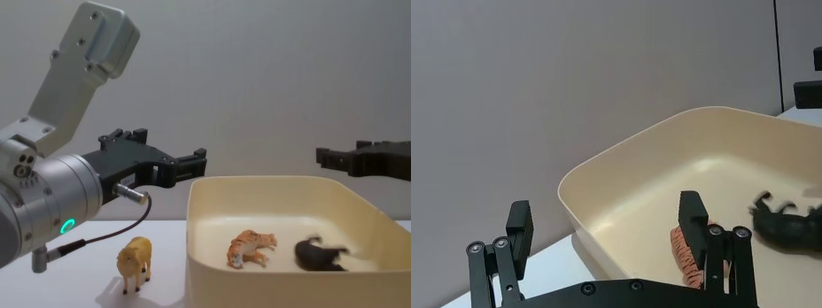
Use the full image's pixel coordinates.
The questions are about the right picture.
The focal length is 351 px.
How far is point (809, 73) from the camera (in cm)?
57.3
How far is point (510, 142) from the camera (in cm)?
35.6
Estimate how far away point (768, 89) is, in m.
0.535
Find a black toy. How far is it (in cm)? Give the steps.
Location: (804, 231)
Edge pixels: (806, 251), (813, 207)
Apparent size = sqrt((813 - 806)^2 + (251 - 207)^2) = 45 px
Real size: about 4.0 cm
Distance = focal length * real size / apparent size = 351 * 4.0 / 45 = 31.2 cm
